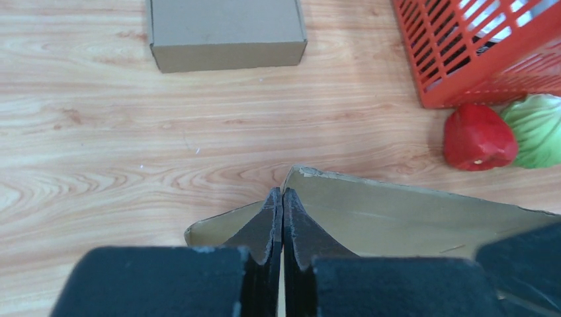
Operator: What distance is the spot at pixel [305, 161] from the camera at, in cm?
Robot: About 36.2 cm from the camera.
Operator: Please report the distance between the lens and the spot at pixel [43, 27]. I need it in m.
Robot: Somewhere near 0.346 m.
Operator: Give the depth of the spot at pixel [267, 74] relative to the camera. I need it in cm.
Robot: The depth is 38.5 cm.
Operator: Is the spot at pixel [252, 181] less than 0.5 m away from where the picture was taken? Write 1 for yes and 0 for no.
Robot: 1
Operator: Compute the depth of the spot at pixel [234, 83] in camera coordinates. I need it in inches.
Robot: That's 14.7 in.
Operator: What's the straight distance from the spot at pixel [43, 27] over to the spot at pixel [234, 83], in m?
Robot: The distance is about 0.239 m.
